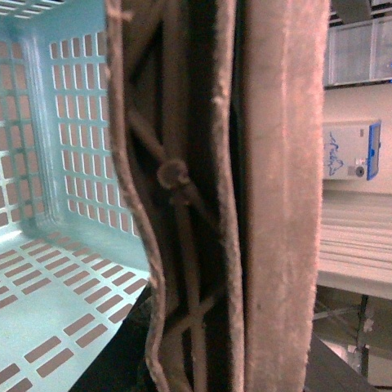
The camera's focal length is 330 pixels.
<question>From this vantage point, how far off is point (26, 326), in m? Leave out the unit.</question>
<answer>0.23</answer>
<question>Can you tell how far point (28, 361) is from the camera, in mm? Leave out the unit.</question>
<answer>212</answer>
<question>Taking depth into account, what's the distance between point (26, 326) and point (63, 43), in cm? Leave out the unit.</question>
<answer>24</answer>
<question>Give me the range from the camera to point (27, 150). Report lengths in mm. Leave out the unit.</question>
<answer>307</answer>
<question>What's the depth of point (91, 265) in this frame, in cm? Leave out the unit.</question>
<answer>30</answer>
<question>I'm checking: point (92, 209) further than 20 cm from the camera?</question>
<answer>yes</answer>
